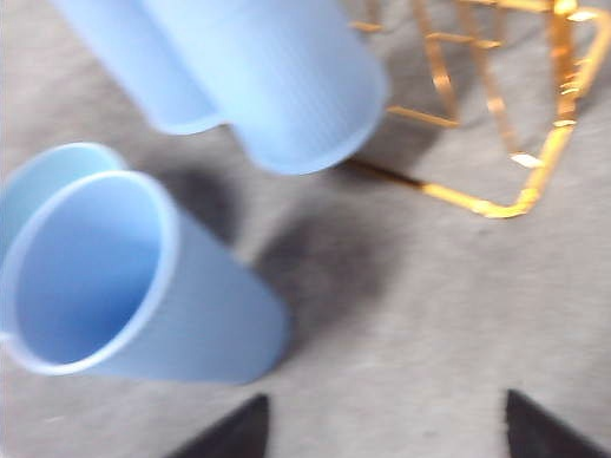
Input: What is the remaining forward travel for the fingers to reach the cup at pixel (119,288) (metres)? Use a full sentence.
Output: The approach depth from the fingertips to the cup at pixel (119,288) is about 0.144 m.
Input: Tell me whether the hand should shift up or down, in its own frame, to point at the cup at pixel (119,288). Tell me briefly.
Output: You'd move down.
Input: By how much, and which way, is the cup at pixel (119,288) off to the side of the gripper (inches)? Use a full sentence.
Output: The left/right displacement of the cup at pixel (119,288) relative to the tool tip is 5.2 in to the left.
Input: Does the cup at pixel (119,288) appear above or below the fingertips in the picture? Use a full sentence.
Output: In the picture, the cup at pixel (119,288) is above the fingertips.
